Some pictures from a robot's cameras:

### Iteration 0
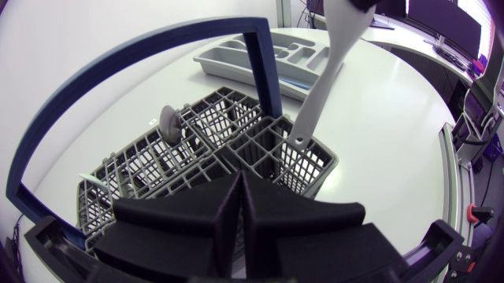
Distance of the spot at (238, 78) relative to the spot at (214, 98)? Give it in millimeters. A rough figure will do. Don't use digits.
two hundred forty-four millimetres

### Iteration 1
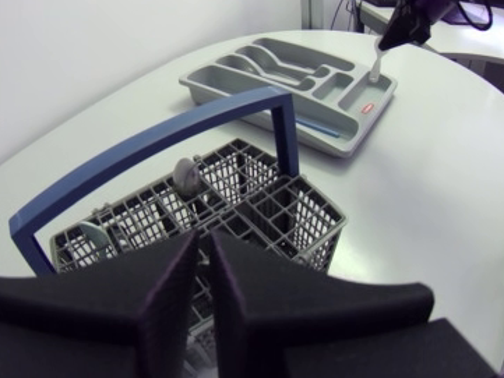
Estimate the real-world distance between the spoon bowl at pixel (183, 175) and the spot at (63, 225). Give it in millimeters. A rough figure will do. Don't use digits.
two hundred sixty-six millimetres
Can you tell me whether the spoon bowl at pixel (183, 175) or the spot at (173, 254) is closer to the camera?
the spot at (173, 254)
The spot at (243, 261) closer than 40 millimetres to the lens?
no
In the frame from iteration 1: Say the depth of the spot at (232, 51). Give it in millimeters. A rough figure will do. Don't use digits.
six hundred sixty millimetres

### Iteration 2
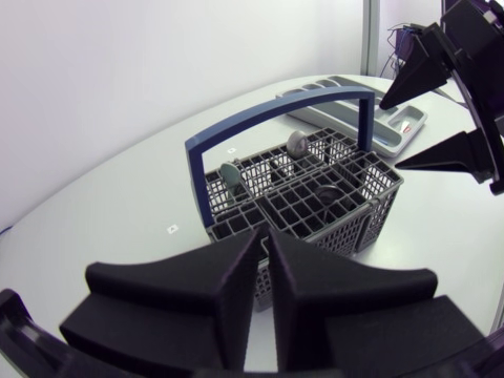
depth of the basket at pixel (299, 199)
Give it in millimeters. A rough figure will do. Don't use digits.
two hundred forty-two millimetres
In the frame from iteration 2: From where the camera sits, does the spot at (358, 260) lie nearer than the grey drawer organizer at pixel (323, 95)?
no
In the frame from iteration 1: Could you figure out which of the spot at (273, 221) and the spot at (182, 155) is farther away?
the spot at (182, 155)

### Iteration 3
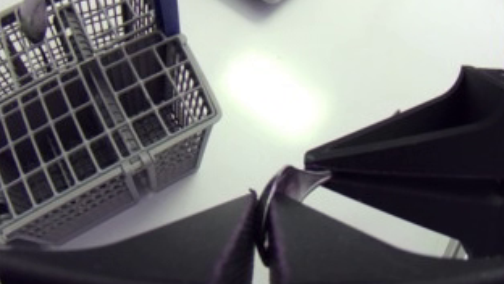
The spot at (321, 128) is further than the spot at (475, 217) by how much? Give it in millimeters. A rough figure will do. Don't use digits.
two hundred fifty millimetres
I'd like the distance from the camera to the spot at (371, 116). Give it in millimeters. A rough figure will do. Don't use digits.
three hundred eighty-two millimetres
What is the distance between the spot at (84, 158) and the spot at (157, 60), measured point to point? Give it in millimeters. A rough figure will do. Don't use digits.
seventy-five millimetres
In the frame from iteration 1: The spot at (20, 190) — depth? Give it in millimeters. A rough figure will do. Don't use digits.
four hundred sixty millimetres
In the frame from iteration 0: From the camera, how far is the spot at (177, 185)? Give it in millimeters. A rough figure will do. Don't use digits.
one hundred twenty-four millimetres
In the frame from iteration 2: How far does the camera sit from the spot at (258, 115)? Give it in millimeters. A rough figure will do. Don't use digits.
one hundred eighty-three millimetres
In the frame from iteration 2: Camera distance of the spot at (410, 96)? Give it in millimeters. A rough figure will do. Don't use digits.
one hundred seventy millimetres
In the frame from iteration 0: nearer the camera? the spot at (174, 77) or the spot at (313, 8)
the spot at (174, 77)
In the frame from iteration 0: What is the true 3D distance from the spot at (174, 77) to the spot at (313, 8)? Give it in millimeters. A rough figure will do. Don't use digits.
one thousand one hundred forty-two millimetres
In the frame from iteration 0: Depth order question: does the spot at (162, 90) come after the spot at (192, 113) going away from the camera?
yes
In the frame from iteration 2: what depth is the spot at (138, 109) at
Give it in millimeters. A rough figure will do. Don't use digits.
six hundred four millimetres
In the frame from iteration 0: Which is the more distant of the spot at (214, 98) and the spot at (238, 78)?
the spot at (238, 78)
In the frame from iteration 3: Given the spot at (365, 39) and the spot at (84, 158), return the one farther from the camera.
the spot at (365, 39)
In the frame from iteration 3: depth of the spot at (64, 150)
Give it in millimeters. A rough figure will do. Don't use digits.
one hundred eighty-six millimetres
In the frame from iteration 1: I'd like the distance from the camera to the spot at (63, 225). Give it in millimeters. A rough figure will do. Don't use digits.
four hundred five millimetres
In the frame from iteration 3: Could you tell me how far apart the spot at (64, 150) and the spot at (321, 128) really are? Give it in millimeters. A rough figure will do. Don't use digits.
two hundred fifty-two millimetres
